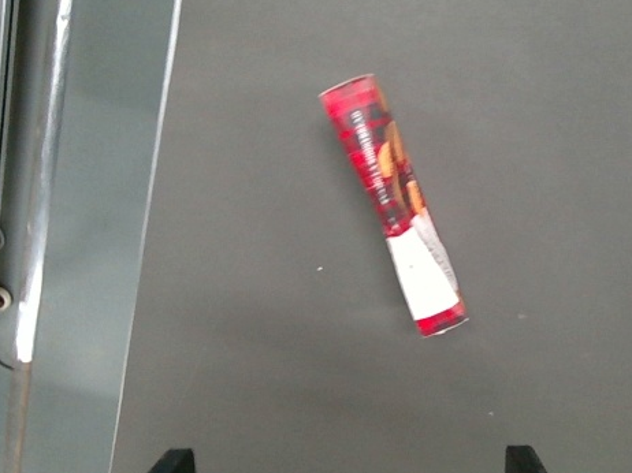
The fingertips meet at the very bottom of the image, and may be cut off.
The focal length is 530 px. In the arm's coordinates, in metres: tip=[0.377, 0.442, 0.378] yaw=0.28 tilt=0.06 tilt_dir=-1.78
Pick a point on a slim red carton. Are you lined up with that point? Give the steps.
Slim red carton: at (394, 205)
Going straight down, the gripper lands at: (382, 251)
Offset right in the image ≈ 0.014 m
Offset up in the image ≈ 0.054 m
Image right, in the arm's axes = (cos(yaw), sin(yaw)) = (cos(0.28), sin(0.28)) = (0.961, 0.276)
Image up, in the arm's axes = (-sin(yaw), cos(yaw)) = (-0.276, 0.961)
Move = offset right * image right + offset up * image up = 0.014 * (0.961, 0.276) + 0.054 * (-0.276, 0.961) = (-0.001, 0.056) m
Goal = tip + move = (0.377, 0.442) + (-0.001, 0.056) = (0.376, 0.498) m
Length of the move = sqrt((-0.001)^2 + 0.056^2) = 0.056 m
Lined up (within 0.02 m)? 0.056 >= 0.02, so no
